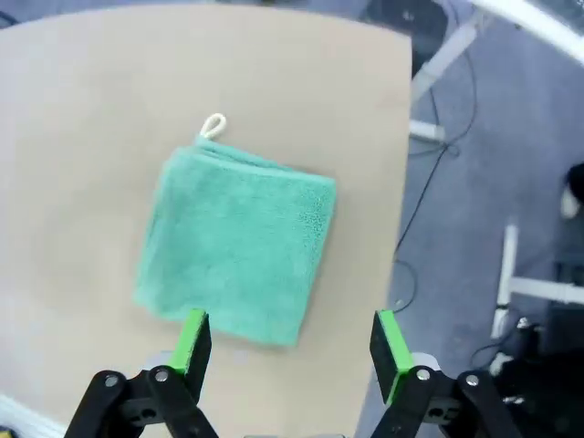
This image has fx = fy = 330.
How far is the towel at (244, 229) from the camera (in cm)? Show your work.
Physical size ~ 17.4 cm
Edge pixels: (154, 204), (321, 252)
Size in pixels = sqrt((321 - 154)**2 + (252 - 204)**2) = 174 px
Distance = focal length * physical size / size in pixels = 330 * 17.4 / 174 = 33.0 cm
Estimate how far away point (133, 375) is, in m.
0.33
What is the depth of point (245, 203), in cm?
32.1
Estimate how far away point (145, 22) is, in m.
0.35
